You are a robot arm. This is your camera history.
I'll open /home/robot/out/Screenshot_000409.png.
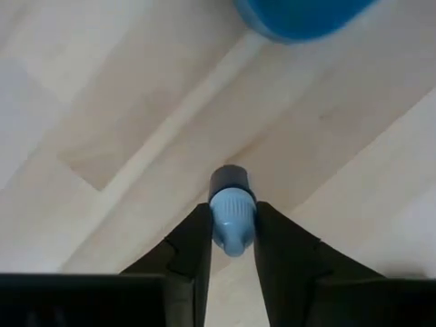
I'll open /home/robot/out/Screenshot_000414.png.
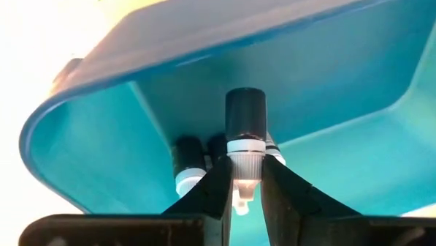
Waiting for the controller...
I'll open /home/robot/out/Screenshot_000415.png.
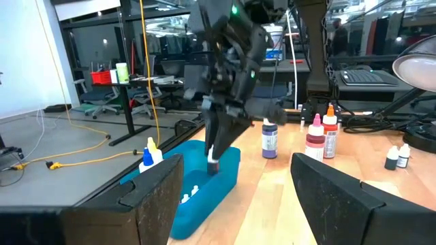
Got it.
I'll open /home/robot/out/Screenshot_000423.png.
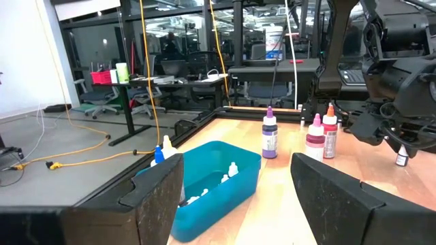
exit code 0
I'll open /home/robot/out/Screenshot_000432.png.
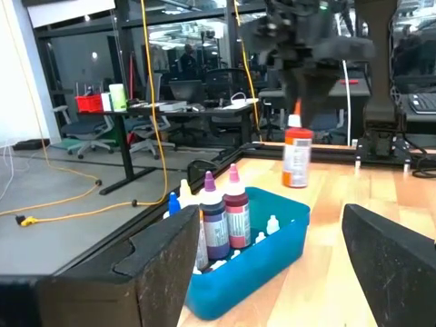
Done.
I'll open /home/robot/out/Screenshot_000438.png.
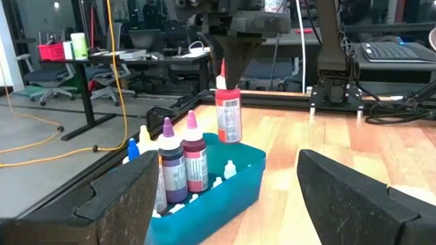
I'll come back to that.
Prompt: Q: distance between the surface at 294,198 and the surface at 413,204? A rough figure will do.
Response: around 14 inches

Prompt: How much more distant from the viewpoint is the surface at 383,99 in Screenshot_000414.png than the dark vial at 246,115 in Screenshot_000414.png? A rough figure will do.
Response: around 2 inches

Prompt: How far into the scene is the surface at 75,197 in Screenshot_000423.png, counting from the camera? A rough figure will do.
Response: around 73 inches

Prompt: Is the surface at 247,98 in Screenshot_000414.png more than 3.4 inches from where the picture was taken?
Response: yes

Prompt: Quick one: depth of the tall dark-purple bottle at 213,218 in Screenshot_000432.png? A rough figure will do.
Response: around 13 inches

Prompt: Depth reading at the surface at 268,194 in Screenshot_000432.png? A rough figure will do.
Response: around 16 inches

